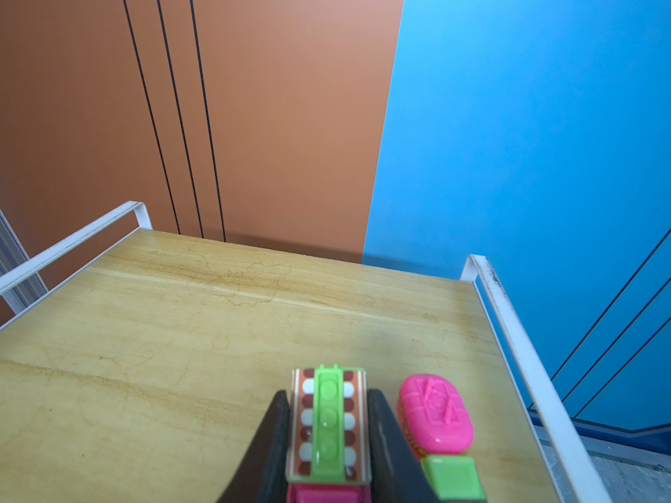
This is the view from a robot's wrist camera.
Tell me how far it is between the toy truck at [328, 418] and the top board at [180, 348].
Around 11.4 cm, point to point.
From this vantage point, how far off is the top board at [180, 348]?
That's 15.9 cm.
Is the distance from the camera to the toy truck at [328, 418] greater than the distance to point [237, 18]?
no
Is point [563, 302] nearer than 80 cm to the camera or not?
yes
